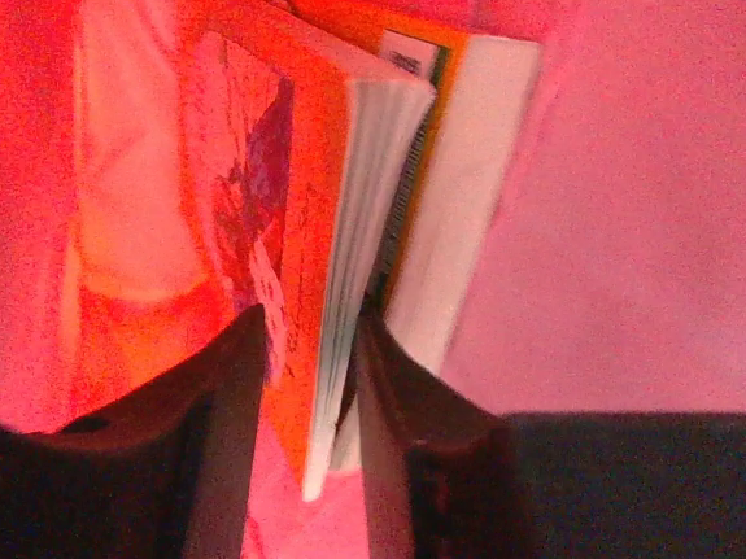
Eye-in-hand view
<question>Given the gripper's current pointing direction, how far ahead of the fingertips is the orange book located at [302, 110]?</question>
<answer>About 25 mm.</answer>
